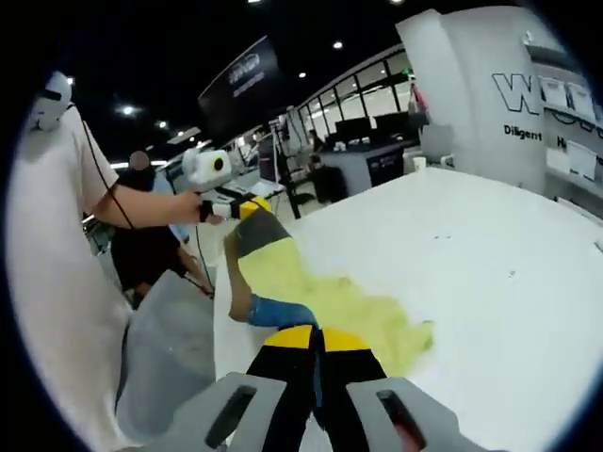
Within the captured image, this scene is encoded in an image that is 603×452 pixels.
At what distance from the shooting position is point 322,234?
0.65 meters

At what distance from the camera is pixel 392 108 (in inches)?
123.72

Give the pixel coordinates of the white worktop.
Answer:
[490, 273]

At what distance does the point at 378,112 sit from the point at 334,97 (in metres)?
1.64

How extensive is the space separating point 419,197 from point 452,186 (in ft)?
0.65

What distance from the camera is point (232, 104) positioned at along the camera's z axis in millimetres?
703

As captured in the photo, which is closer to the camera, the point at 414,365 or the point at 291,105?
the point at 414,365

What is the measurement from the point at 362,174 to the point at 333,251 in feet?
6.65

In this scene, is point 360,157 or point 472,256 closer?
point 472,256

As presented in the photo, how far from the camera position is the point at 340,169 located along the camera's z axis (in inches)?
105.86

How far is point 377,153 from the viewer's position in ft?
7.04

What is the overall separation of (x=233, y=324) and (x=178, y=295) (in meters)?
0.16

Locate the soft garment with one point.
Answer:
(330, 306)

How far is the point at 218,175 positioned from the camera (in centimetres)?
31.0

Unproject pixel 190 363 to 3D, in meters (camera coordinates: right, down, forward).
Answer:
(-0.239, 0.251, 0.277)

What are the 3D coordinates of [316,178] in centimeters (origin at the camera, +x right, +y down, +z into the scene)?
(5.5, -92.0, 313.5)

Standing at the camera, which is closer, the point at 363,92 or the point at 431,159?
the point at 431,159

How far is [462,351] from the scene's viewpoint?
0.20m

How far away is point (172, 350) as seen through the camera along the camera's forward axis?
0.876 ft
